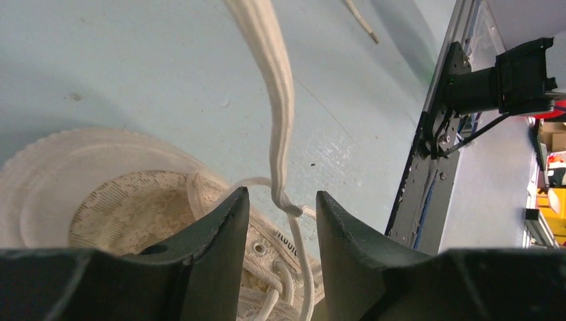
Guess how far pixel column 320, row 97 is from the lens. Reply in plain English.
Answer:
I'd estimate 290 millimetres.
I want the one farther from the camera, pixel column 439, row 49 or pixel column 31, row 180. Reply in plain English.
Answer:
Pixel column 439, row 49 is farther.
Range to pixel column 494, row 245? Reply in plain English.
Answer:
562 millimetres or so.
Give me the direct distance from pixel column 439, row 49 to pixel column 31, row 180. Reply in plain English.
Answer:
They're about 530 millimetres apart.
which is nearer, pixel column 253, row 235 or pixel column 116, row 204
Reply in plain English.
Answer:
Pixel column 116, row 204, I think.
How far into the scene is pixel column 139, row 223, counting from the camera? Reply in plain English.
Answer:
Around 153 millimetres.
